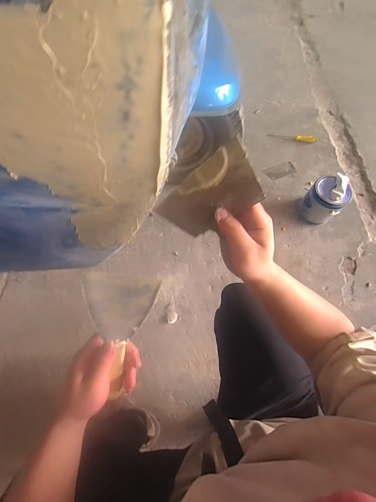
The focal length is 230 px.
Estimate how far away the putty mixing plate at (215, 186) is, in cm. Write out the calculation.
Opposite edges: (154, 213), (242, 142)
Actual size: about 13.1 cm
Apparent size = sqrt((242 - 154)^2 + (213 - 142)^2) = 113 px
Depth = focal length * actual size / apparent size = 230 * 13.1 / 113 = 26.7 cm
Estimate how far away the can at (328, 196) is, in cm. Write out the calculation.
Opposite edges: (347, 177), (304, 220)
Actual size: about 27.3 cm
Apparent size = sqrt((347 - 304)^2 + (220 - 177)^2) = 61 px
Depth = focal length * actual size / apparent size = 230 * 27.3 / 61 = 102.9 cm
